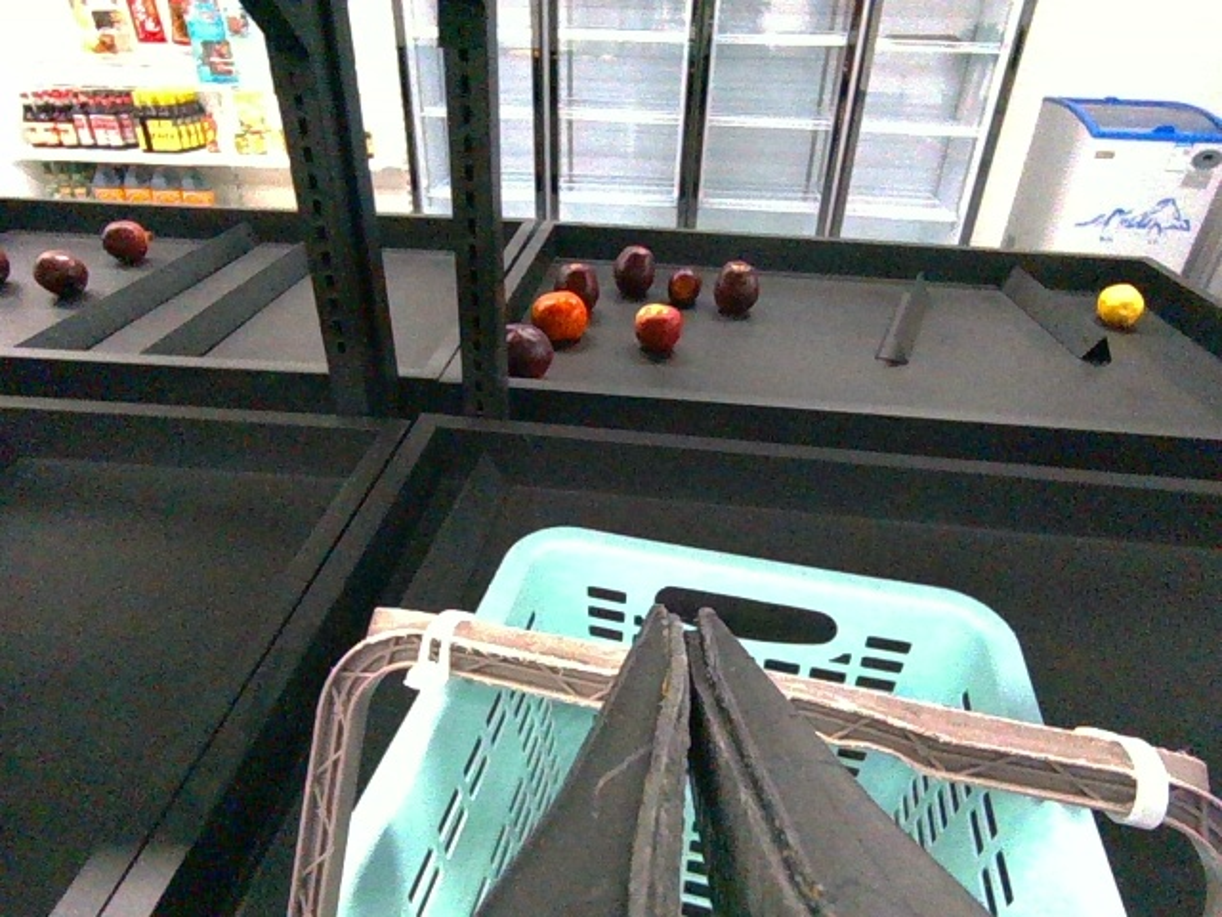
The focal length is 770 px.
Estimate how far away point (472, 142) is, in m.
0.69
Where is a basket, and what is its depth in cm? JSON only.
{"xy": [472, 768], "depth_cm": 37.4}
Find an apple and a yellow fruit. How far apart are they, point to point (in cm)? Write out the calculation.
Apple: at (659, 323), depth ≈ 118.9 cm
Yellow fruit: at (1121, 304), depth ≈ 134.6 cm
Difference in the image plane ≈ 83.8 cm
Depth difference = 134.6 − 118.9 = 15.7 cm
Straight-line distance = √(difference in the image plane² + depth difference²) = √(83.8² + 15.7²) = 85.3 cm
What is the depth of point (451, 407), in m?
0.93
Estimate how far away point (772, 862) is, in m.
0.06
